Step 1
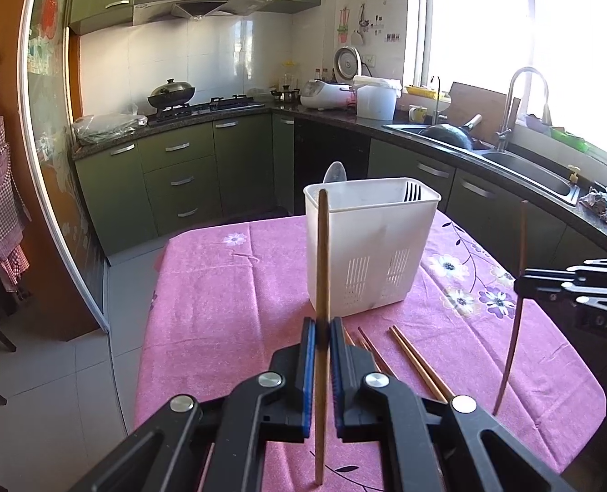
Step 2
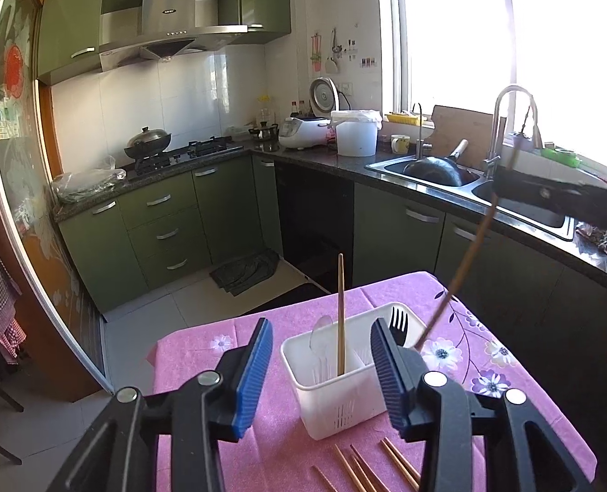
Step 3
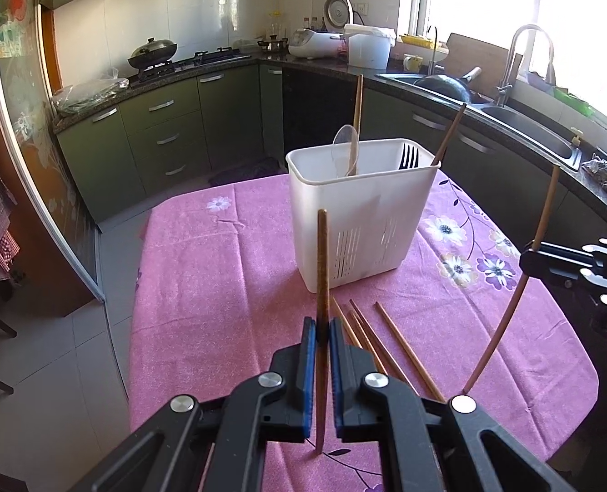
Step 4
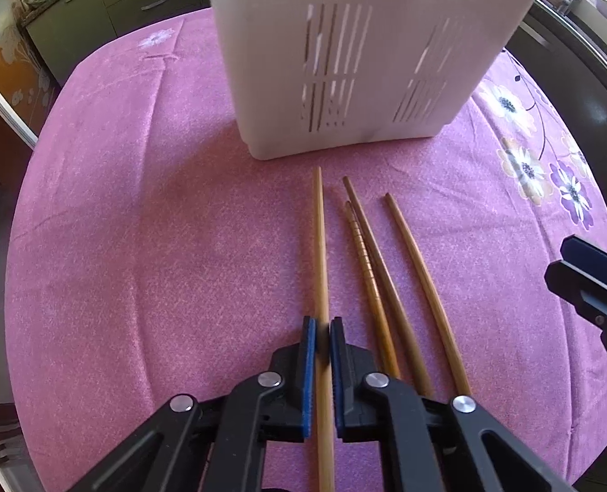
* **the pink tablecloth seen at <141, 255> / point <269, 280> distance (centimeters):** 7.4
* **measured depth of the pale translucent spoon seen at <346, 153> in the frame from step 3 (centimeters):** 26.6
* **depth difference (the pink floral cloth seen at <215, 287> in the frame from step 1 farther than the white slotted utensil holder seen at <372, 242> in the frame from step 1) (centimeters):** 11.1
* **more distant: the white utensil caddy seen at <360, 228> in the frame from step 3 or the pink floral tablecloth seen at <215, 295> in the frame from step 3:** pink floral tablecloth
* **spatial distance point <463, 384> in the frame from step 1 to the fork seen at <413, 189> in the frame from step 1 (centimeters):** 23.7
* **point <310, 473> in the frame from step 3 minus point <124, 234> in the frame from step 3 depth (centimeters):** -128.4
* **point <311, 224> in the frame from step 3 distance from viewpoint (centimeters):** 24.6
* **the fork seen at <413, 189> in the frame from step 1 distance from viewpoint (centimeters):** 31.4
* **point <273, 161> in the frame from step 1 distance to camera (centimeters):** 185.6
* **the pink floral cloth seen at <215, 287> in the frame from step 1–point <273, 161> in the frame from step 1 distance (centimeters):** 160.4
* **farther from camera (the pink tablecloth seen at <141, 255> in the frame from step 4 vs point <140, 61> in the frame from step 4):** point <140, 61> in the frame from step 4
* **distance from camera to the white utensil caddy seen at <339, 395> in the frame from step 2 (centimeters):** 23.6
